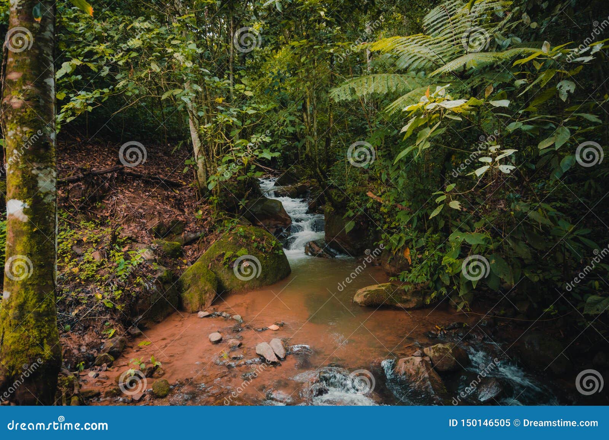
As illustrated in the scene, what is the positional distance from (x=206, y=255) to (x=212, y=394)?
276cm

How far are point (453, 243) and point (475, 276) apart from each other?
0.43m

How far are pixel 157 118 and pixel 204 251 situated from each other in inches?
201

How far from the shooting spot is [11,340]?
2359 millimetres

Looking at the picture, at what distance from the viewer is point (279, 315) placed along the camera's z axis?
4.67 m

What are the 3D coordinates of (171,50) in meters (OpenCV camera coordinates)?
(-1.77, -2.25, 4.06)

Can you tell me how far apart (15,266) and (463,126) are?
449cm

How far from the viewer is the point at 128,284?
4207mm

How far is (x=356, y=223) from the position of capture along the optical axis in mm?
6898

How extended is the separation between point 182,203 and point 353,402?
5.02 m

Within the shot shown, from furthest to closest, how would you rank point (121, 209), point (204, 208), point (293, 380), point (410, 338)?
point (204, 208)
point (121, 209)
point (410, 338)
point (293, 380)

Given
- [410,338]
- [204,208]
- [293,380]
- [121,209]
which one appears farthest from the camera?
[204,208]

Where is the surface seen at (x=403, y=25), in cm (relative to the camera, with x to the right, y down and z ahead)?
(260, -511, 804)

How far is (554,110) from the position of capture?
3.62 metres

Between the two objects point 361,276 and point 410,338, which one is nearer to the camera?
point 410,338

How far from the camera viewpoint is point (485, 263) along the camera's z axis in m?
3.39

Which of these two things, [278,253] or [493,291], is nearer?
[493,291]

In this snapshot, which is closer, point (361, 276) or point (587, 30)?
point (587, 30)

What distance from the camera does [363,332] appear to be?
4.22m

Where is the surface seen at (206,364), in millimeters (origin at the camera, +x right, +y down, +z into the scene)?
(-1110, 1648, 3479)

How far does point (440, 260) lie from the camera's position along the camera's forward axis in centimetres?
441

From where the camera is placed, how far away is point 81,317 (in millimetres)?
3654

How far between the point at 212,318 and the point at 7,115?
129 inches
